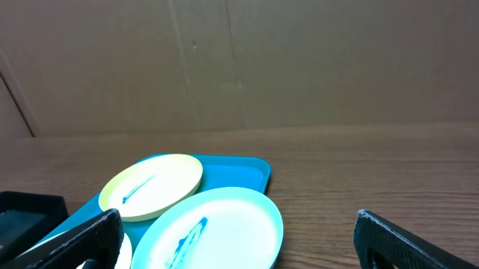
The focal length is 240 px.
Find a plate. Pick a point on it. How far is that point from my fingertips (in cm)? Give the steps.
Where the fingertips would meet: pixel (236, 222), depth ≈ 9.5 cm
Plate: pixel (218, 232), depth ≈ 32.8 cm
Ahead = object depth - fingertip depth = 32.8 - 9.5 = 23.3 cm
Right of the fingertips ≈ -2.5 cm
Down from the fingertips ≈ 9.8 cm
Total distance = √(ahead² + right² + down²) = √(23.3² + (-2.5)² + 9.8²) = 25.4 cm
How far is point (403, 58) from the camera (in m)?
0.493
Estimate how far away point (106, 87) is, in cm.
71.7
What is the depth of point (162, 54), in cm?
62.9
